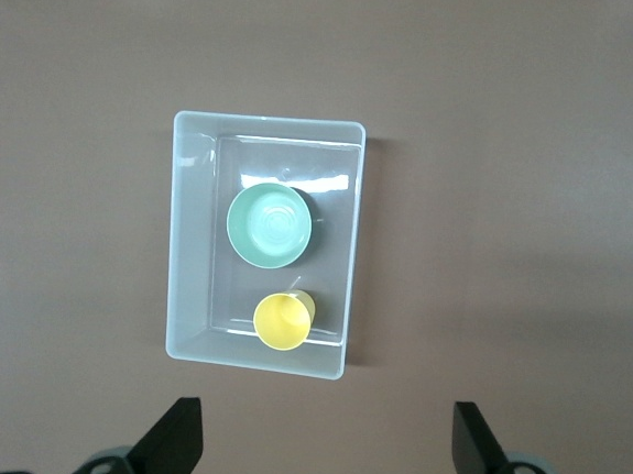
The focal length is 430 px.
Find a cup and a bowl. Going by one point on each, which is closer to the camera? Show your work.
Cup: at (284, 321), depth ≈ 58.0 cm
Bowl: at (268, 226), depth ≈ 63.8 cm
Compare the depths: 58.0 < 63.8
Answer: cup
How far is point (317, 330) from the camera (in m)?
0.648
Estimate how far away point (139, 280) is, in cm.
67.0
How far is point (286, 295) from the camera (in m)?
0.556
